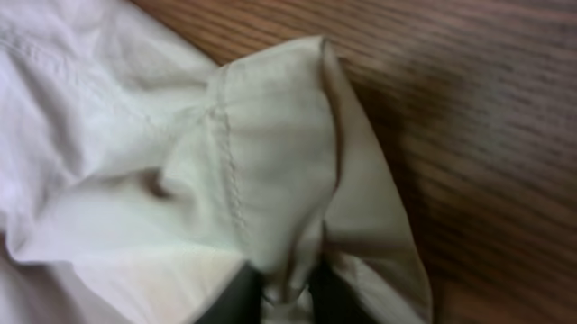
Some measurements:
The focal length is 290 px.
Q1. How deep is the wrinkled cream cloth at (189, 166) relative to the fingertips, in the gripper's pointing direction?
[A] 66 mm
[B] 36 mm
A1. [B]

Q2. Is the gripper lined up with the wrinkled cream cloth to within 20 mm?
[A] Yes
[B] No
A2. [B]

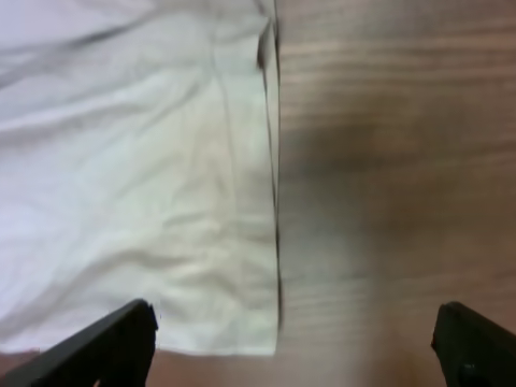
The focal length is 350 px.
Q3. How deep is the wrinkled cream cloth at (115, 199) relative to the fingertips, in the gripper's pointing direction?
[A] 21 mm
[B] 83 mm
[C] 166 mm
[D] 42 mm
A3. [C]

